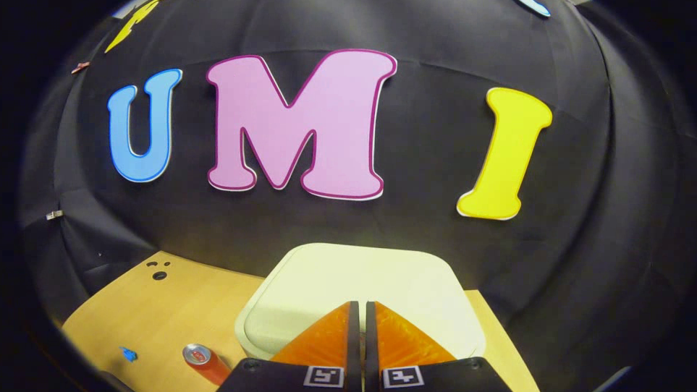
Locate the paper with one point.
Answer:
(128, 354)

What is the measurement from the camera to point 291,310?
0.173m

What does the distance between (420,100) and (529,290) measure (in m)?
0.684

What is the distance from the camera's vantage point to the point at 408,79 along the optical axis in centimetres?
33.2

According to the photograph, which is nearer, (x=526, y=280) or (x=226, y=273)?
(x=526, y=280)

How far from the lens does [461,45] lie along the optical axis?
29.0 centimetres

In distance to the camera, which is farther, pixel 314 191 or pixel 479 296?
pixel 479 296

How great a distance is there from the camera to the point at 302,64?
0.333 m

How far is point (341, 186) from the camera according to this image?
41.9 centimetres

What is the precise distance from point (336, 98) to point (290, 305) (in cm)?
34.0

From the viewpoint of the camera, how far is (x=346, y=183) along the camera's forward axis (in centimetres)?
41.6

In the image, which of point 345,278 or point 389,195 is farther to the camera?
point 389,195

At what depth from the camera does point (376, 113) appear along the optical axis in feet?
1.186

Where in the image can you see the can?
(205, 363)

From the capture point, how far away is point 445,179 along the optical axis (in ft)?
1.305

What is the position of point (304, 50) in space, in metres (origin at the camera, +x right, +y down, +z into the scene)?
(-0.080, -0.286, 0.322)

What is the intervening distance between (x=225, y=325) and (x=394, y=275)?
445mm

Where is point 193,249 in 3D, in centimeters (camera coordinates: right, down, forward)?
(-46.7, 17.2, 56.8)

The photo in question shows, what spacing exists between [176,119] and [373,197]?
47.0 cm
